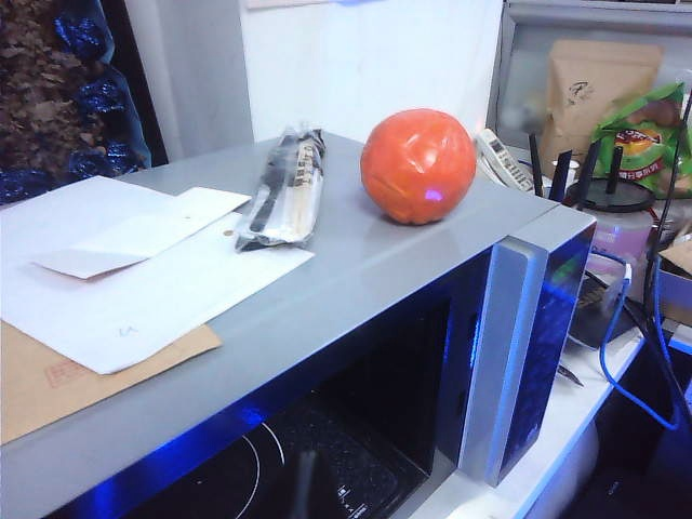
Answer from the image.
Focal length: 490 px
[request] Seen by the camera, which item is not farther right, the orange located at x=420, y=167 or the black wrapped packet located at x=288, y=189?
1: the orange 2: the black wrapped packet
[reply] 2
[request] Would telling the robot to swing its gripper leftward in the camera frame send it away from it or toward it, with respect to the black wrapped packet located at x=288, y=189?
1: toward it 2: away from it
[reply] 1
